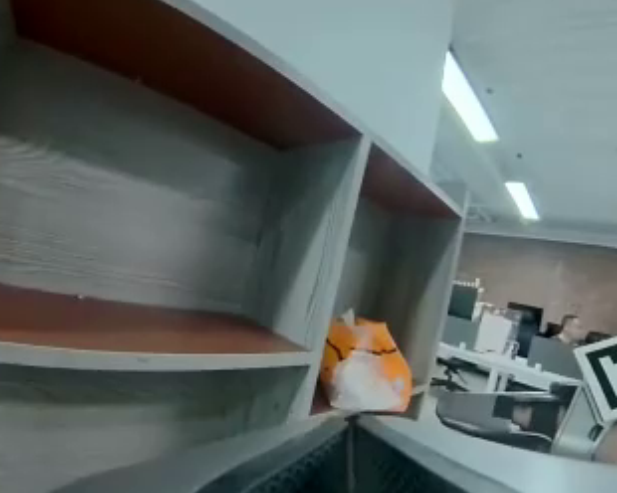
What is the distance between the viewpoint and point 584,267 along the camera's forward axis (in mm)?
3509

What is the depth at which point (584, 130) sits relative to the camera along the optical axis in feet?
6.631

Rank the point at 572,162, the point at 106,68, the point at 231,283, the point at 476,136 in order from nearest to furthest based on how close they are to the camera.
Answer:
the point at 106,68
the point at 231,283
the point at 476,136
the point at 572,162

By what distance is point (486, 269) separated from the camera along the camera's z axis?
14.995ft

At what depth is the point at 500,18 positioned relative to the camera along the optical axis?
1.463 meters

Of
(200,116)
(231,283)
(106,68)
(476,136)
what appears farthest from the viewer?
(476,136)

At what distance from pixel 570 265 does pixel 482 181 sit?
207.6 cm

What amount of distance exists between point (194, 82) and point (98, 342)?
217 millimetres

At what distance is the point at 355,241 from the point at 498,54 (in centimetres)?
231.9

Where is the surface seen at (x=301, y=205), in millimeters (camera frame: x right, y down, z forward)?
(-8, -43, 315)

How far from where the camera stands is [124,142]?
0.257 meters

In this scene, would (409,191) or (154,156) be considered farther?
(409,191)

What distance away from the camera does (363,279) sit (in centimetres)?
49.2

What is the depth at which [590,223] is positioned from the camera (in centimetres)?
339.8

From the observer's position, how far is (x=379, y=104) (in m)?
0.482

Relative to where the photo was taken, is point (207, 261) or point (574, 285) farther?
point (574, 285)

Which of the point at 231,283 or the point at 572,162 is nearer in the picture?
the point at 231,283

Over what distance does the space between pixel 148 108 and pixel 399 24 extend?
1.656 feet

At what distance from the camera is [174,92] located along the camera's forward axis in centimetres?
26.8

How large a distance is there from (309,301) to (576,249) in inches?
211.52

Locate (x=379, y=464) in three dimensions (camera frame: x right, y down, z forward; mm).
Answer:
(21, 70, 81)

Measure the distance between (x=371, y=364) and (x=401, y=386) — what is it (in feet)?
0.180

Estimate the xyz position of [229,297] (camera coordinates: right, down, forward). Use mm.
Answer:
(-91, 57, 341)
